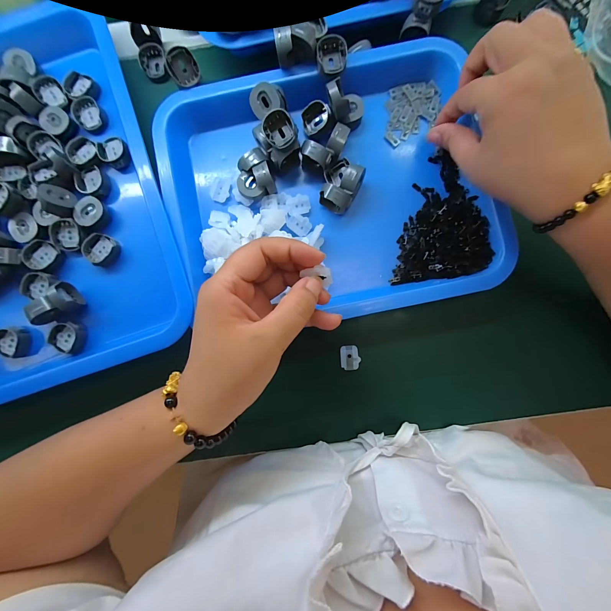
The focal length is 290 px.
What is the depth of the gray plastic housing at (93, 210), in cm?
26.9
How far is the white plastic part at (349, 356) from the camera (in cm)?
26.2
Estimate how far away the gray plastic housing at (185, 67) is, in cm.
25.2
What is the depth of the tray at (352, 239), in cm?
26.2
